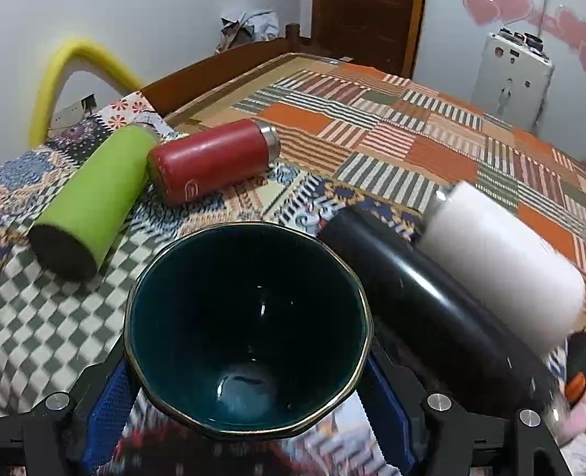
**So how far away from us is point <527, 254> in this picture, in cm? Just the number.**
18.8

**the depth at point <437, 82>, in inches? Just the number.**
70.8

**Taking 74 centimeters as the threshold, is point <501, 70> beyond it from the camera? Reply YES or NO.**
YES

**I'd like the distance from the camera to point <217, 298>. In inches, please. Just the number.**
4.9

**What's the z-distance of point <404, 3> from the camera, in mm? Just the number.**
1997

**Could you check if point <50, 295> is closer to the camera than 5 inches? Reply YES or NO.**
NO

